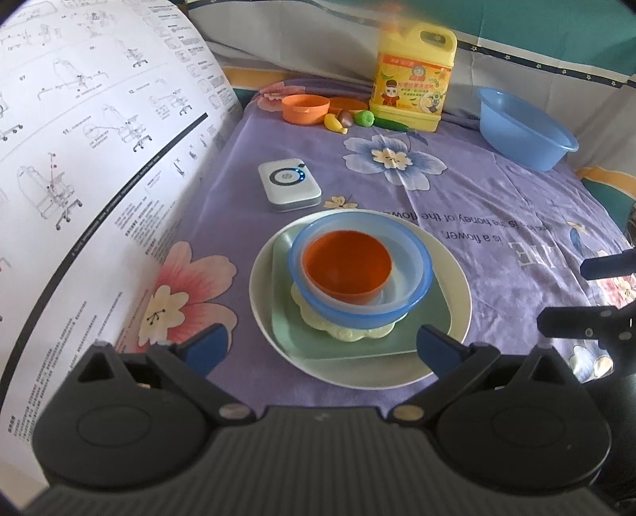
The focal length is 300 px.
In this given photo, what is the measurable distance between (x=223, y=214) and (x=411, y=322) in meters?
0.228

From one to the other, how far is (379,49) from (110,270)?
55.0cm

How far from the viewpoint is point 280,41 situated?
524 millimetres

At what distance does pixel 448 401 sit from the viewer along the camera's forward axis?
2.49 inches

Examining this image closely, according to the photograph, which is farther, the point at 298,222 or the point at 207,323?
the point at 298,222

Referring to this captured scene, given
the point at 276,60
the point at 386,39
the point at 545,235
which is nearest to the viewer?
the point at 545,235

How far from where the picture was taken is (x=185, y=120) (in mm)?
409

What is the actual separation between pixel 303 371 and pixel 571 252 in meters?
0.410

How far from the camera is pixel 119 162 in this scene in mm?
279

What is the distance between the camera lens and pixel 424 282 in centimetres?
20.0

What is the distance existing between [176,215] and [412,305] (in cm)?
30.0

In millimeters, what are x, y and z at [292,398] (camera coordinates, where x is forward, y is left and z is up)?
(190, 19, -101)

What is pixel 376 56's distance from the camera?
1.735 ft

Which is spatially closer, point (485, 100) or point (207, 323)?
point (207, 323)

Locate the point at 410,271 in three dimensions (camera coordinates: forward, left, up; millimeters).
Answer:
(212, -67, -12)

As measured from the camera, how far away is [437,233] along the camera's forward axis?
31.9 cm

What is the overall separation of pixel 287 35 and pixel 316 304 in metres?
0.616

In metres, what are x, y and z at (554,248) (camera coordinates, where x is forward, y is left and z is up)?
(0.323, -0.331, 0.010)

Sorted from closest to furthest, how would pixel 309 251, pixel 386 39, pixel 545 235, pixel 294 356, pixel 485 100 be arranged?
pixel 294 356 < pixel 309 251 < pixel 545 235 < pixel 386 39 < pixel 485 100

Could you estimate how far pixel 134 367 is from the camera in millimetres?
79

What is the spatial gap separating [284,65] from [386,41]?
236mm

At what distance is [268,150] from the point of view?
1.401 feet

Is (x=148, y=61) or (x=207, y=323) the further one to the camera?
(x=148, y=61)
